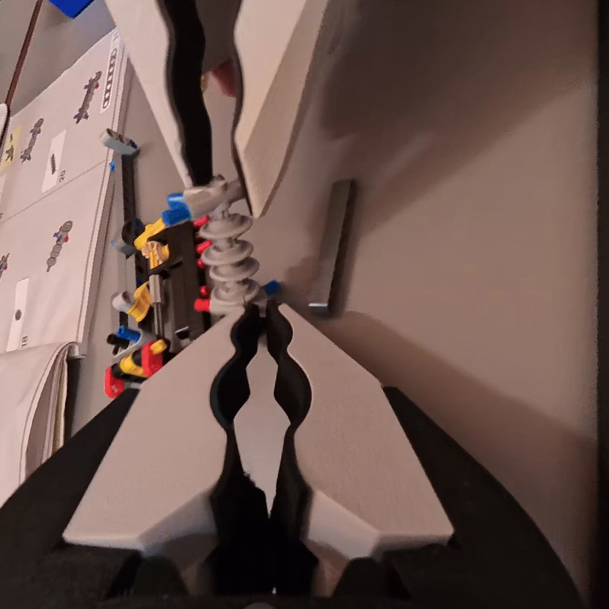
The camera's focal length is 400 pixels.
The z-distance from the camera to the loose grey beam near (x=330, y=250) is 15.6 cm.
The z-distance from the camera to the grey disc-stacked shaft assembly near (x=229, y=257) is 13.8 cm.
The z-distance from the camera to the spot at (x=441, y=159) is 15.6 cm.
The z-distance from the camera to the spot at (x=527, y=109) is 14.7 cm.
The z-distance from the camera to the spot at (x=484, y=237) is 13.8 cm.
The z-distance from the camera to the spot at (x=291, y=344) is 11.1 cm.
